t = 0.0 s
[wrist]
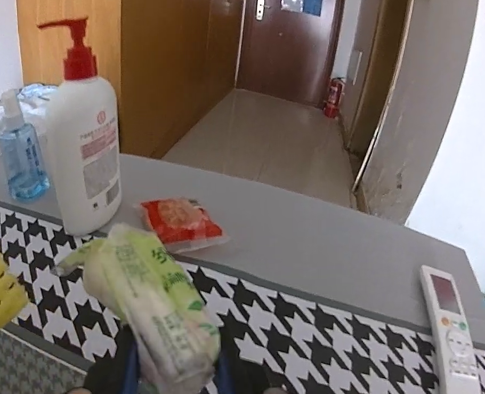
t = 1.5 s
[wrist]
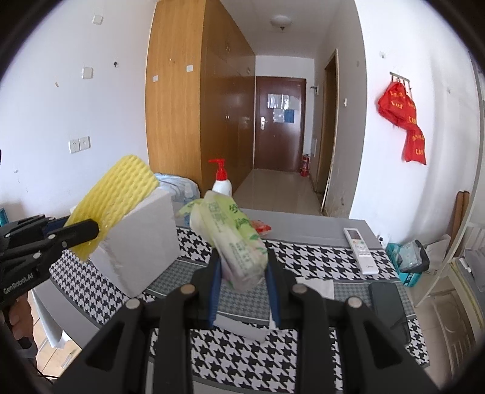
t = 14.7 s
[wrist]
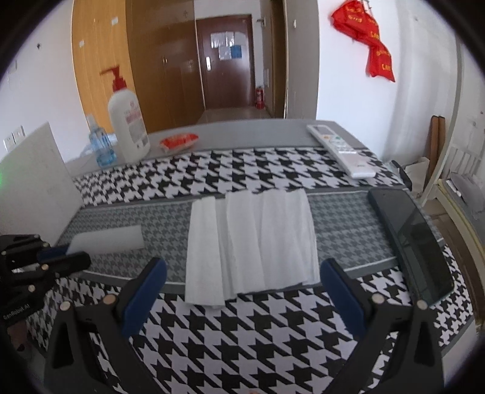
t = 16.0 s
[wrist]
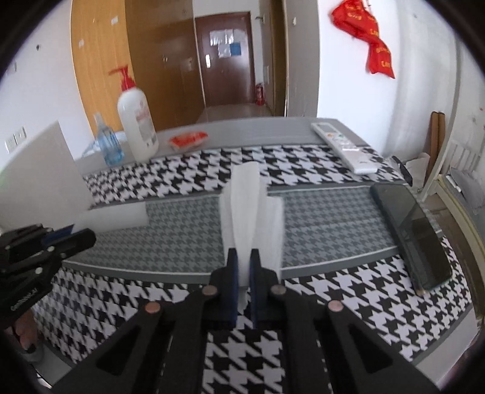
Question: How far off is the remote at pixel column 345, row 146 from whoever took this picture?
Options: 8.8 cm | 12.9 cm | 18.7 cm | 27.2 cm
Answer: 27.2 cm

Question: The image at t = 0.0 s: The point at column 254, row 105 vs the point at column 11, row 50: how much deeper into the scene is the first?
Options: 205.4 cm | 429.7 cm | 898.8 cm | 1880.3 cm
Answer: 205.4 cm

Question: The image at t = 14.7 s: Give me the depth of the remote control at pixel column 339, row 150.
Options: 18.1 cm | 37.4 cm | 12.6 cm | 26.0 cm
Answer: 26.0 cm

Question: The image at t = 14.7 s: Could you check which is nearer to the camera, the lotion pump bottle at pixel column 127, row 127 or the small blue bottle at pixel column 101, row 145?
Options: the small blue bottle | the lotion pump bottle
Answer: the lotion pump bottle

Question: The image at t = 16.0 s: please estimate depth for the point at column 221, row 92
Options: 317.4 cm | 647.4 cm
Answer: 317.4 cm

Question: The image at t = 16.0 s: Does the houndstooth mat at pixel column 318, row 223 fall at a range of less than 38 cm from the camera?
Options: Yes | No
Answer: Yes

